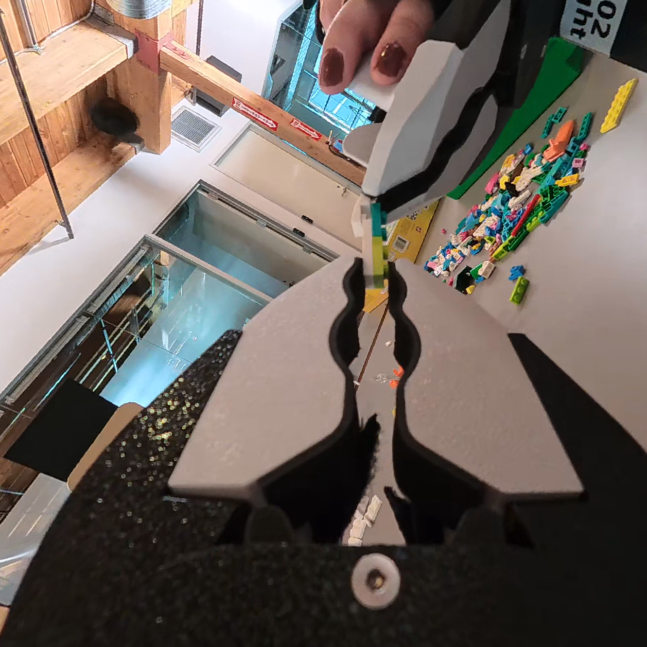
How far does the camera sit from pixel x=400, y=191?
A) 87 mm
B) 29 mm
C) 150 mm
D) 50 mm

C

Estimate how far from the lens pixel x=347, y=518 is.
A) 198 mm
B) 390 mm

B

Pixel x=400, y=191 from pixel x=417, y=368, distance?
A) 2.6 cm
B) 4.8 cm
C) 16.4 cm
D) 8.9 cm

D

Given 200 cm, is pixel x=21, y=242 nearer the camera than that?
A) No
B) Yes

A

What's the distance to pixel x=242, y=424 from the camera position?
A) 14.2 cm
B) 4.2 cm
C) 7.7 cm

C

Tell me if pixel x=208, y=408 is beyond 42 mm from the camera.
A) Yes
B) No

A

